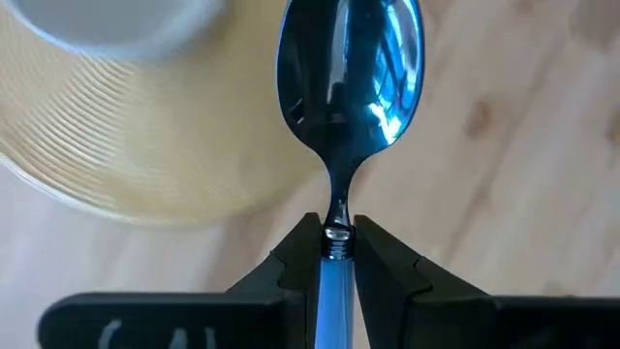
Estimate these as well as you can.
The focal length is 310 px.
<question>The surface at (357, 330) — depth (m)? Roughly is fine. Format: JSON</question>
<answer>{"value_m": 0.26}</answer>
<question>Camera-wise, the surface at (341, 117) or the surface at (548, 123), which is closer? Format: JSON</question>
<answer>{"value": "surface at (341, 117)"}</answer>
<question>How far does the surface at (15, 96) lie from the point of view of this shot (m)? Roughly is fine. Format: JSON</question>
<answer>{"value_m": 0.26}</answer>
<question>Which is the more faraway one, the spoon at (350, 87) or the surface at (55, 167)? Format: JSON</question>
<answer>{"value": "surface at (55, 167)"}</answer>
